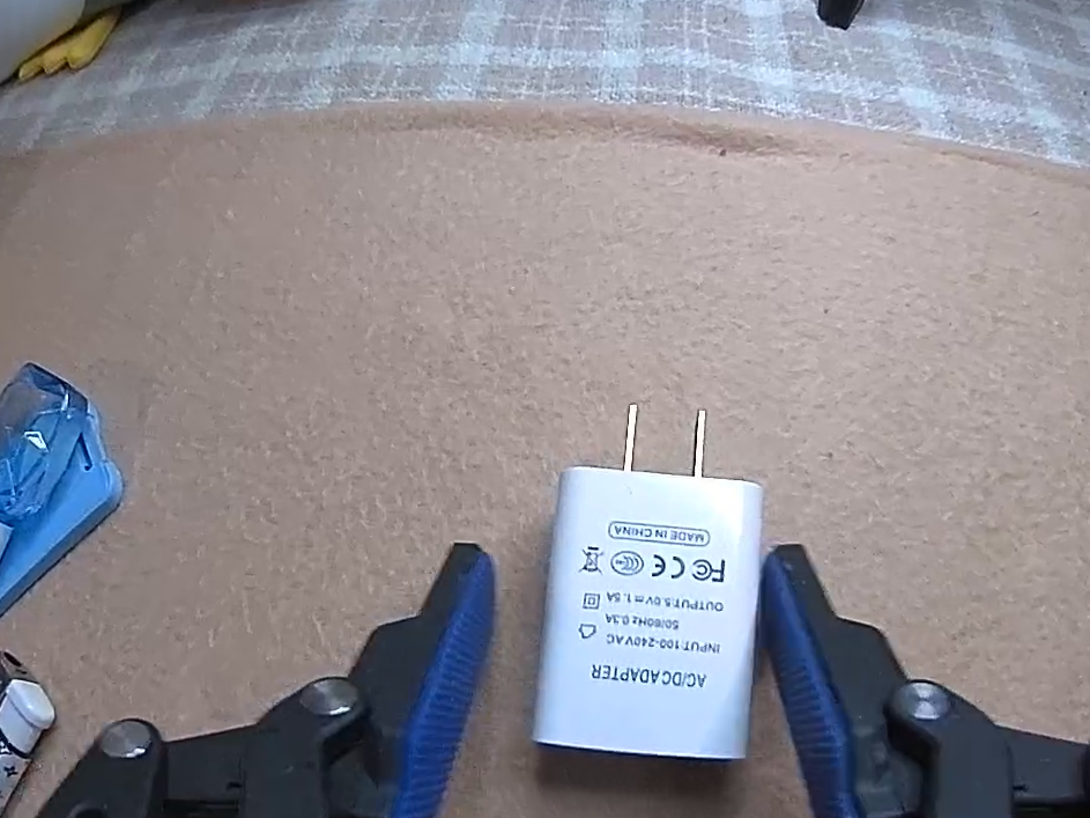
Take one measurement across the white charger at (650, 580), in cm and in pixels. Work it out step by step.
Actual span: about 3.3 cm
Edges: (549, 571), (759, 590)
Apparent span = sqrt((759 - 549)^2 + (590 - 571)^2) = 211 px
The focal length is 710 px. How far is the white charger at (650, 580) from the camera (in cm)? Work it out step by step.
Distance from the camera = focal length * actual span / apparent span = 710 * 3.3 / 211 = 11.1 cm
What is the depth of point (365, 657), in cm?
8.6
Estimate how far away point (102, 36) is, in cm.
22.5
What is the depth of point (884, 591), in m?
0.129
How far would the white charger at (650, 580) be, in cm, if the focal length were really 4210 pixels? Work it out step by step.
Distance from the camera = focal length * actual span / apparent span = 4210 * 3.3 / 211 = 65.8 cm
